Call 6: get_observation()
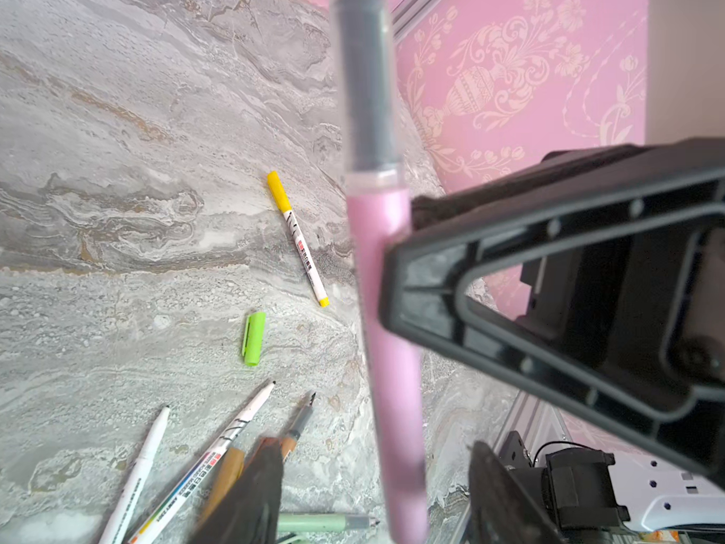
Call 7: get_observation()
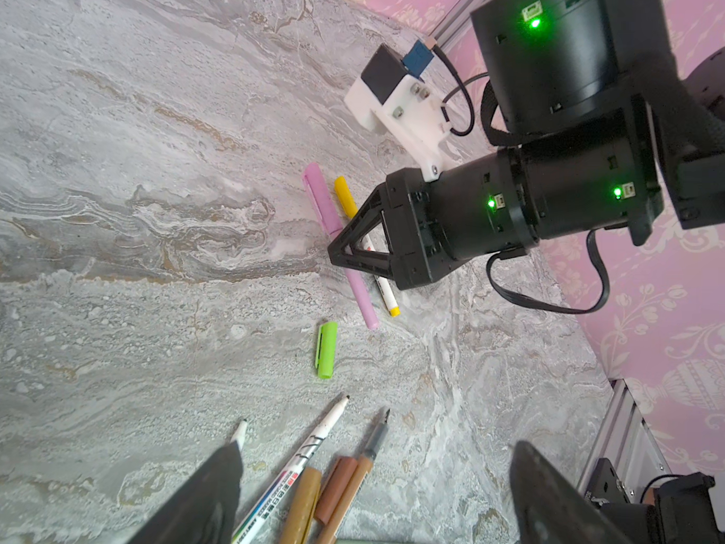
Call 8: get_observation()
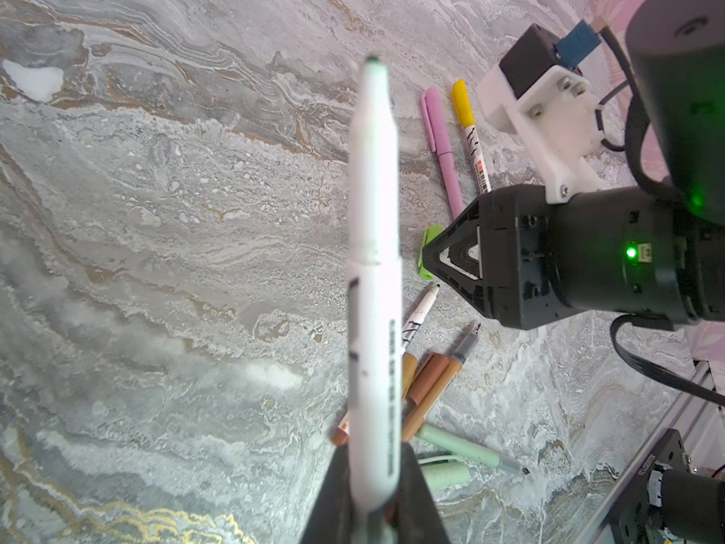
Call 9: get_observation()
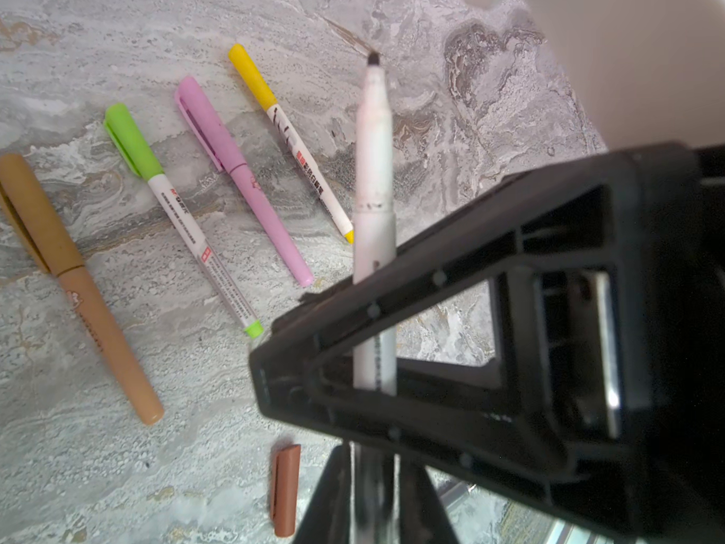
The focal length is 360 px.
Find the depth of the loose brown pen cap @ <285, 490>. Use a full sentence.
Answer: Seen from the camera, the loose brown pen cap @ <285, 490> lies at a depth of 8.0 inches.
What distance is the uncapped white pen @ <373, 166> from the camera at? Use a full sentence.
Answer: Measured from the camera, the uncapped white pen @ <373, 166> is 3.0 inches away.
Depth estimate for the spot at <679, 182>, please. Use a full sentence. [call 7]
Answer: Measured from the camera, the spot at <679, 182> is 5.5 inches away.
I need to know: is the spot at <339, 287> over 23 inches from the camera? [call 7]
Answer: No.
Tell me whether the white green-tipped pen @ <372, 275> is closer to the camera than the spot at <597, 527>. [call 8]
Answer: Yes.
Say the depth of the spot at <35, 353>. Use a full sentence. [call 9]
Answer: The distance between the lens and the spot at <35, 353> is 6.9 inches.
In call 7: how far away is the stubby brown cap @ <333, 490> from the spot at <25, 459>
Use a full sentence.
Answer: Going straight from the spot at <25, 459> to the stubby brown cap @ <333, 490> covers 6.5 inches.
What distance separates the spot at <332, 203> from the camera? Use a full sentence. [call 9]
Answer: Along the camera's viewing axis, the spot at <332, 203> is 9.6 inches out.
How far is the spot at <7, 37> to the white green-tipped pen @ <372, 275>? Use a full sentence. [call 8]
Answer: The distance from the spot at <7, 37> to the white green-tipped pen @ <372, 275> is 8.8 inches.
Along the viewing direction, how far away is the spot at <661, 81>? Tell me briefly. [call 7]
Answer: The depth at the spot at <661, 81> is 5.4 inches.
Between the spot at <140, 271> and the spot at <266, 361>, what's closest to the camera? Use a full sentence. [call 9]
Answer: Comparing how far the spot at <140, 271> and the spot at <266, 361> are from the camera, the nearer is the spot at <266, 361>.
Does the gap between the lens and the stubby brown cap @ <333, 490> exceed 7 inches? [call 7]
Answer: Yes.
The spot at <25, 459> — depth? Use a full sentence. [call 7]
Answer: Relative to the camera, the spot at <25, 459> sits at a depth of 7.0 inches.
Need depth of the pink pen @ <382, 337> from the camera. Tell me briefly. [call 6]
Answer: The depth at the pink pen @ <382, 337> is 2.7 inches.
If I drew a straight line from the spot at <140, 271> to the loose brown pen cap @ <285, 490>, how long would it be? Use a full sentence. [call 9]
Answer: Measured point to point, the spot at <140, 271> and the loose brown pen cap @ <285, 490> are 5.4 inches apart.
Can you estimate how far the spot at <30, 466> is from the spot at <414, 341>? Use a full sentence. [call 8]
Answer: The spot at <414, 341> and the spot at <30, 466> sit about 8.3 inches from each other.
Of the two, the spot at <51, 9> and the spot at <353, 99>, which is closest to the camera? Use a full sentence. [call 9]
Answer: Between the spot at <51, 9> and the spot at <353, 99>, the one that comes first in depth is the spot at <51, 9>.
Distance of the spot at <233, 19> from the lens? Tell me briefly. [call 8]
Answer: The depth at the spot at <233, 19> is 9.1 inches.
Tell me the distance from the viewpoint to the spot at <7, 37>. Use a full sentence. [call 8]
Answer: Looking through the camera, the spot at <7, 37> is about 6.7 inches away.
